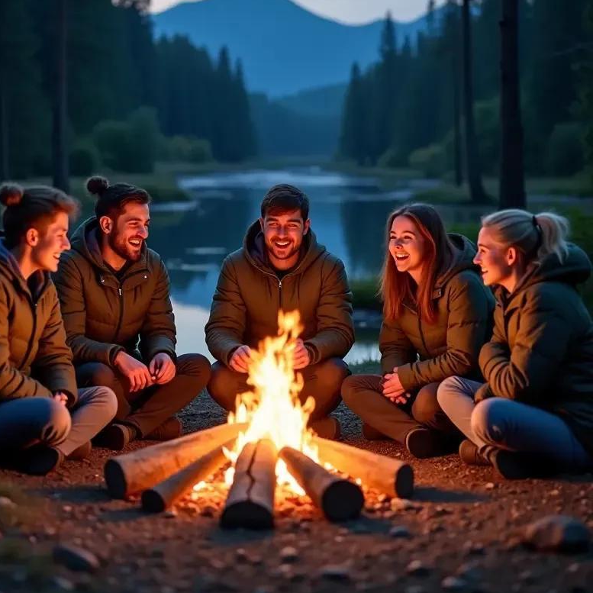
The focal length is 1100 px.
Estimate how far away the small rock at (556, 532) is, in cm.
449.6
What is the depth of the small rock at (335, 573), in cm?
423.0
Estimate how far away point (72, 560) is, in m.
4.22
